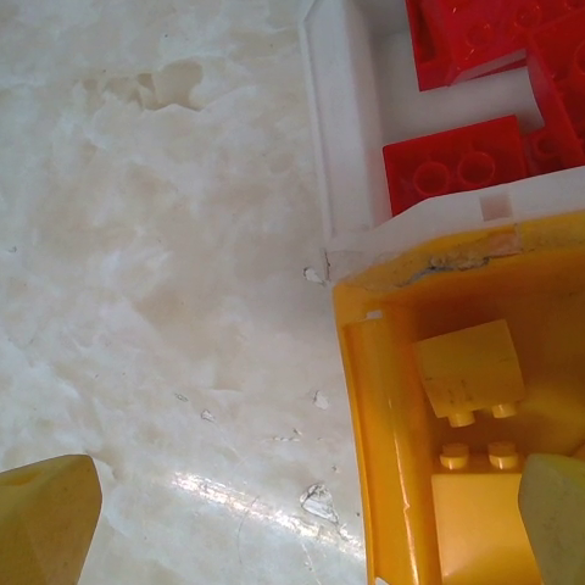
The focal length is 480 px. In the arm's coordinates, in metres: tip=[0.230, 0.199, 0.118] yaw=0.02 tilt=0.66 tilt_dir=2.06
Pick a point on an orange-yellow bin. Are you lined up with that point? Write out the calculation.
Orange-yellow bin: pixel (362, 402)
Spot straight below the gripper: (377, 430)
Error right in the image ≈ -0.007 m
Error up in the image ≈ 0.008 m
Image right, in the arm's axes = (cos(yaw), sin(yaw)) = (cos(0.02), sin(0.02)) = (1.000, 0.020)
Image up, in the arm's axes = (-sin(yaw), cos(yaw)) = (-0.020, 1.000)
Move = error right · image right + error up · image up = -0.007 · (1.000, 0.020) + 0.008 · (-0.020, 1.000) = (-0.007, 0.008) m
Target = tip + move = (0.230, 0.199) + (-0.007, 0.008) = (0.223, 0.207) m
Distance to move = √((-0.007)² + 0.008²) = 0.011 m
Lined up (within 0.02 m)? 0.011 < 0.02, so yes
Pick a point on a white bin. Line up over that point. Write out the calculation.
White bin: pixel (338, 146)
Spot straight below the gripper: (377, 430)
Error right in the image ≈ -0.012 m
Error up in the image ≈ 0.100 m
Image right, in the arm's axes = (cos(yaw), sin(yaw)) = (cos(0.02), sin(0.02)) = (1.000, 0.020)
Image up, in the arm's axes = (-sin(yaw), cos(yaw)) = (-0.020, 1.000)
Move = error right · image right + error up · image up = -0.012 · (1.000, 0.020) + 0.100 · (-0.020, 1.000) = (-0.014, 0.100) m
Target = tip + move = (0.230, 0.199) + (-0.014, 0.100) = (0.216, 0.299) m
Distance to move = √((-0.014)² + 0.100²) = 0.101 m
Lined up to begin with (within 0.02 m)? 0.101 ≥ 0.02, so no
